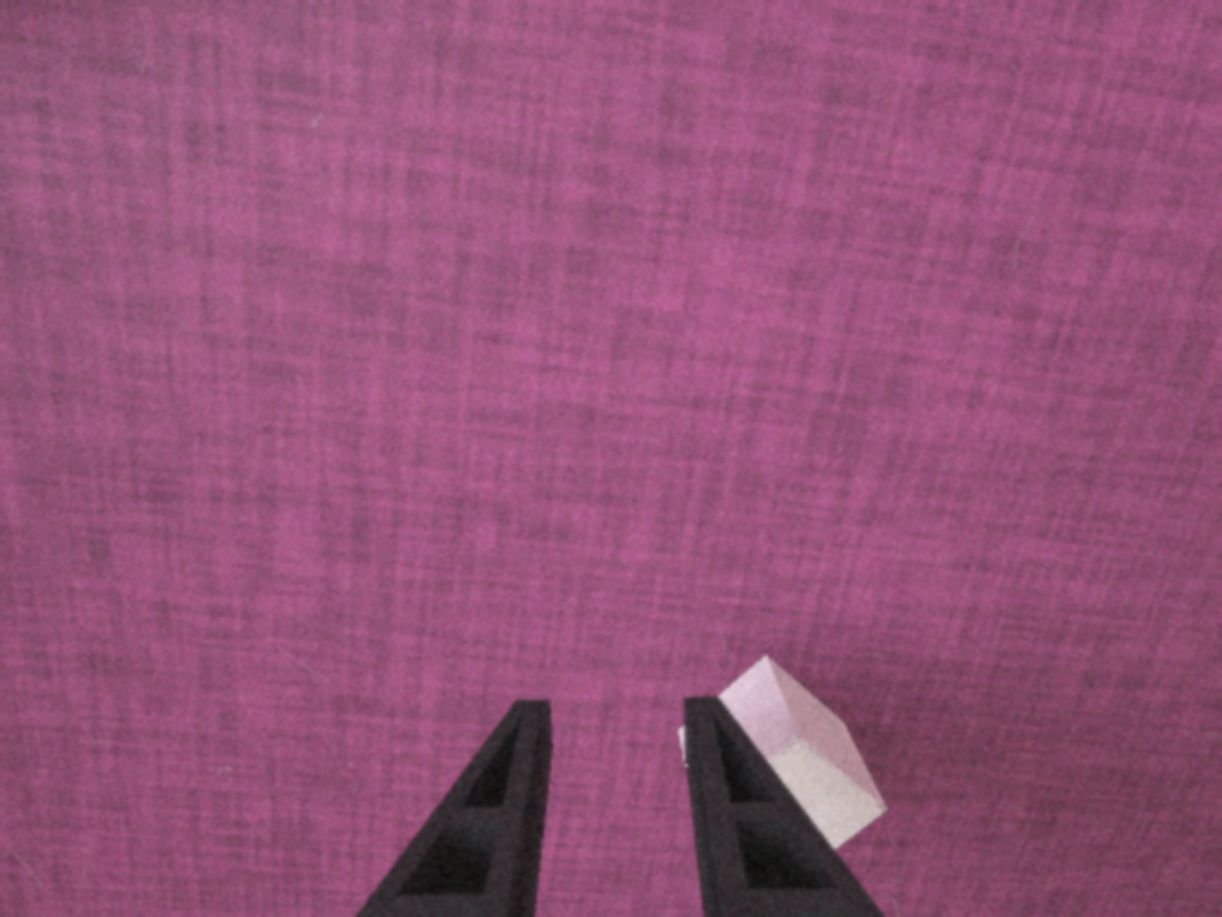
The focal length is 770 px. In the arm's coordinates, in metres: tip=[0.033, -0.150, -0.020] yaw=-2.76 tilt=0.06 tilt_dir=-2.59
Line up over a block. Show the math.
Block: at (805, 748)
Spot straight below the gripper: (603, 550)
Error right in the image ~ 0.039 m
Error up in the image ~ -0.033 m
Image right, in the arm's axes = (cos(yaw), sin(yaw)) = (cos(-2.76), sin(-2.76)) = (-0.928, -0.372)
Image up, in the arm's axes = (-sin(yaw), cos(yaw)) = (0.372, -0.928)
Move = error right * image right + error up * image up = 0.039 * (-0.928, -0.372) + (-0.033) * (0.372, -0.928) = (-0.048, 0.016) m
Goal = tip + move = (0.033, -0.150) + (-0.048, 0.016) = (-0.015, -0.134) m
Length of the move = sqrt((-0.048)**2 + 0.016**2) = 0.051 m
Lined up before moving (within 0.02 m)? 0.051 >= 0.02, so no
